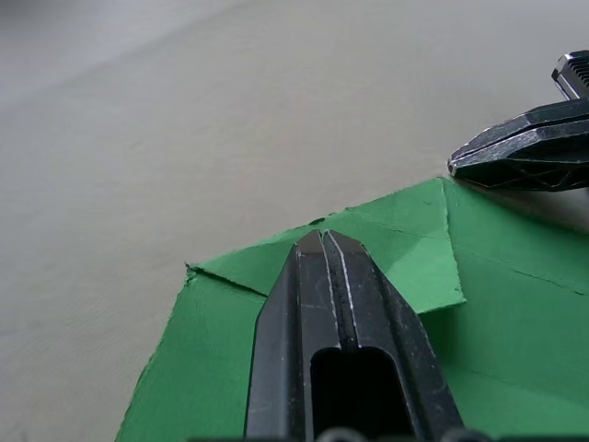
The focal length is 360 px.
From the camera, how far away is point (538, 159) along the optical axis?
0.415 feet

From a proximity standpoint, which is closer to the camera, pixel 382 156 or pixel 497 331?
pixel 497 331

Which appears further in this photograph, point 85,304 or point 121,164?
point 121,164

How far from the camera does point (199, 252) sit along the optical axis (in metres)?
0.104

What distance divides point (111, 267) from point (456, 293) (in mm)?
94

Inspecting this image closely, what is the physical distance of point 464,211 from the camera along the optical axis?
0.129 metres

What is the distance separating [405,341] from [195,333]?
5.2 centimetres

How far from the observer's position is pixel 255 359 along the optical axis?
61mm

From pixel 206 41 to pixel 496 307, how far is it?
0.165 m

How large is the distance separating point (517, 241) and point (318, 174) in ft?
0.240

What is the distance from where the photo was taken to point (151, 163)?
123 millimetres

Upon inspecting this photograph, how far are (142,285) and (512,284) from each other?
0.108 meters

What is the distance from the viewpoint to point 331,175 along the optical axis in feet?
0.441

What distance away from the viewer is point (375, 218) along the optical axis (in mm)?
118

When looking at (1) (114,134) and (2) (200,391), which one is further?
(1) (114,134)

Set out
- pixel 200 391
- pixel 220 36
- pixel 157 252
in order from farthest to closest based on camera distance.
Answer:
pixel 220 36 → pixel 157 252 → pixel 200 391

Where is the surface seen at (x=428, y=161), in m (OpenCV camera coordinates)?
(0.055, -0.024, 0.149)

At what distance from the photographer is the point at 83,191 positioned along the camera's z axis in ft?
0.368

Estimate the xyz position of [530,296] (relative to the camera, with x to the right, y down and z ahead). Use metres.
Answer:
(0.072, 0.023, 0.109)

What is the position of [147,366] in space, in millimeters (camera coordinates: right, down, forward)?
(-35, 34, 85)

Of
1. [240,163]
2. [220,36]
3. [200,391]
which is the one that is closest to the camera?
[200,391]

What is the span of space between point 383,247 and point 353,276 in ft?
0.141

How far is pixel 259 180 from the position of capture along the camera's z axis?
0.127m
